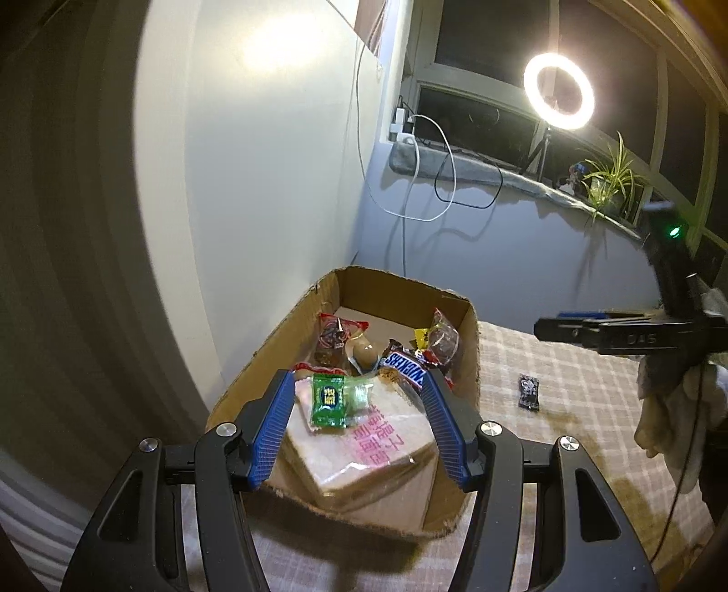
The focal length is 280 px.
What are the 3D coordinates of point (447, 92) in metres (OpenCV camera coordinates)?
(0.438, -1.043, 1.053)

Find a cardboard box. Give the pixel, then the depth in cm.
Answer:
(473,346), 25.1 cm

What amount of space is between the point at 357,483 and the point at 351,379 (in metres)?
0.09

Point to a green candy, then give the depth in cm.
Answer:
[335,401], 19.6 cm

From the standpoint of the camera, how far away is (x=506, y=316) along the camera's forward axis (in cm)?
80.6

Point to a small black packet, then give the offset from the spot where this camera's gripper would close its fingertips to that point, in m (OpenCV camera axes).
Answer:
[529, 392], offset (0.199, 0.070, 0.141)

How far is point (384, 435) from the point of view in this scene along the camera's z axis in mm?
186

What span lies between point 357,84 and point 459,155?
367mm

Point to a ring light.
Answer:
(558, 91)

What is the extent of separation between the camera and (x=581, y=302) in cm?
70.6

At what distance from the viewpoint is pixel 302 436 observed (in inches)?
7.04

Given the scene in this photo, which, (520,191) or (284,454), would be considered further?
(520,191)

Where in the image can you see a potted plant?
(610,182)

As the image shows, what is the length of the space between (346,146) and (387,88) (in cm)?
31.6

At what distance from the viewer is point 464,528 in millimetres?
154

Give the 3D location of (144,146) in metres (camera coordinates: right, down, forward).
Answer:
(-0.097, -0.070, 0.083)

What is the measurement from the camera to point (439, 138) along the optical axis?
1.22 meters

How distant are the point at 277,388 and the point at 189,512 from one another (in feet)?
0.53

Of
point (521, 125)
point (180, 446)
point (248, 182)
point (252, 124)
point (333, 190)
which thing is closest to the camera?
point (180, 446)

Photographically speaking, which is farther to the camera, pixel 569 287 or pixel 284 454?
pixel 569 287

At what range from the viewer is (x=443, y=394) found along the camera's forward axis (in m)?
0.10

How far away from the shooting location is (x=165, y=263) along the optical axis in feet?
0.41
